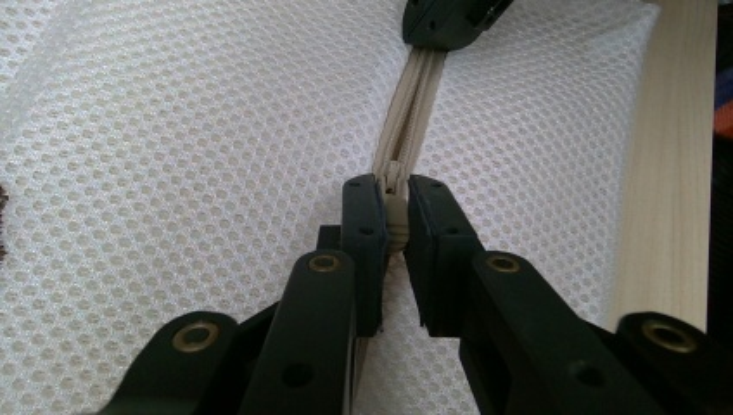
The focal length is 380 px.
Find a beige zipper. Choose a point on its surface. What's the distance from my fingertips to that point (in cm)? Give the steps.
Where the fingertips would meet: at (400, 214), depth ≈ 11.2 cm
Beige zipper: at (410, 108), depth ≈ 12.9 cm
Ahead = object depth - fingertip depth = 12.9 - 11.2 = 1.7 cm
Right of the fingertips ≈ 0.5 cm
Down from the fingertips ≈ -3.6 cm
Distance = sqrt(ahead^2 + right^2 + down^2) = sqrt(1.7^2 + 0.5^2 + (-3.6)^2) = 4.0 cm
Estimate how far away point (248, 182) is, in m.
0.12
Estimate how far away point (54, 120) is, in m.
0.11
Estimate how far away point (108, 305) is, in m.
0.10
